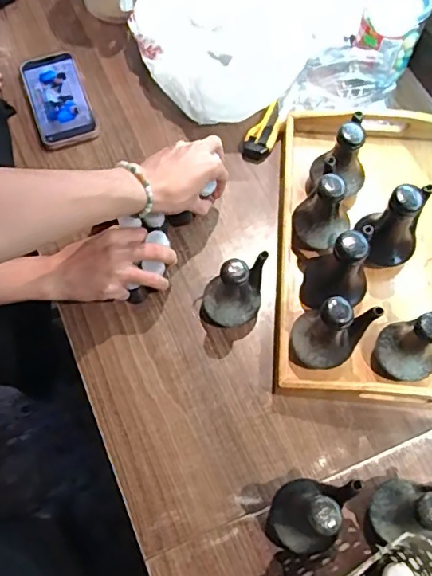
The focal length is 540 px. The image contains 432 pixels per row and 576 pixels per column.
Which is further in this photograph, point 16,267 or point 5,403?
point 5,403

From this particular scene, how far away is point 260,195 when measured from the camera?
0.726 m

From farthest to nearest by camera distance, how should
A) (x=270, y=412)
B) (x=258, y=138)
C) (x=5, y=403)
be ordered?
(x=5, y=403) > (x=258, y=138) > (x=270, y=412)

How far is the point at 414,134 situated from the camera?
28.85 inches

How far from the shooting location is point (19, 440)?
137.6 cm

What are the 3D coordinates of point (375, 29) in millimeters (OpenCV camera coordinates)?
(220, -357, 756)

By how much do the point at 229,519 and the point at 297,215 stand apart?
357mm

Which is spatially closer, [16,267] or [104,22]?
[16,267]

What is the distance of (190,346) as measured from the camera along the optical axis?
2.049 ft

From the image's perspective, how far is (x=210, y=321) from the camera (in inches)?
25.06

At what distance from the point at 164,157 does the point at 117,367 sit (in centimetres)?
24.4

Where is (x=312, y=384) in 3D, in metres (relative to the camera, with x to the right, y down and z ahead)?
(0.102, 0.102, 0.566)

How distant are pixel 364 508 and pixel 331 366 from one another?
0.483 feet

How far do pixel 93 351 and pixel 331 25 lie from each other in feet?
1.899

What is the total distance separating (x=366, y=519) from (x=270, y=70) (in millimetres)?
631

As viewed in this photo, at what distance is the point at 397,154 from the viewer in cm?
72.7

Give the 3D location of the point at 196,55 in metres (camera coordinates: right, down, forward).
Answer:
(-0.030, -0.353, 0.821)

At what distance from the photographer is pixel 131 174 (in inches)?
21.52

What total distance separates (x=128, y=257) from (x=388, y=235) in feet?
0.947

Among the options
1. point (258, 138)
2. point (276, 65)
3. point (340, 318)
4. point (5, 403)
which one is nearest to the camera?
point (340, 318)

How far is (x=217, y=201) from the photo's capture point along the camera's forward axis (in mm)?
702

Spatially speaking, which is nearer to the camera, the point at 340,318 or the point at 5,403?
the point at 340,318

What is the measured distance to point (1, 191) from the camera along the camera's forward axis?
416 millimetres
